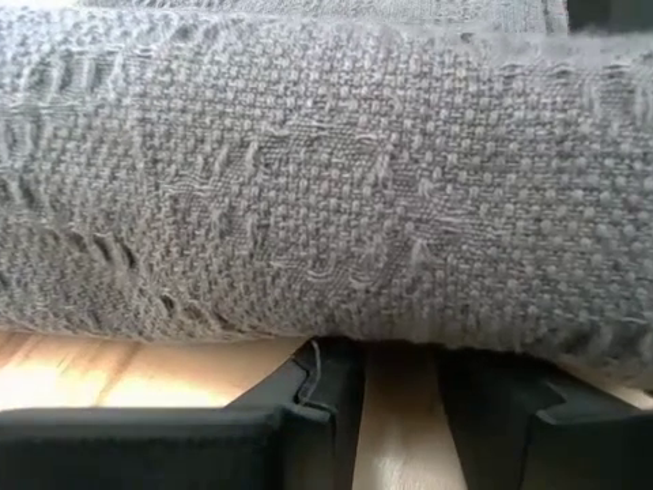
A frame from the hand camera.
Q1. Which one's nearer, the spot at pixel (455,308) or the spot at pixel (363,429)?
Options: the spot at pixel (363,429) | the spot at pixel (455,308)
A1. the spot at pixel (455,308)

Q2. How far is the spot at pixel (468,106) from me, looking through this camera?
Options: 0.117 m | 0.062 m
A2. 0.062 m

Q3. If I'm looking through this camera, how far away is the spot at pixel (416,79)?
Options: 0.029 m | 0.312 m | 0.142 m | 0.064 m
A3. 0.064 m

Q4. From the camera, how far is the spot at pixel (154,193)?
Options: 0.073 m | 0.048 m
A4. 0.073 m

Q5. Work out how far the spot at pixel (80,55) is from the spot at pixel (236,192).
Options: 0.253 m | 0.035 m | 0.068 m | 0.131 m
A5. 0.035 m

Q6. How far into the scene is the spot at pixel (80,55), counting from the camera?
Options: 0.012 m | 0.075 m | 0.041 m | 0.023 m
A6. 0.075 m

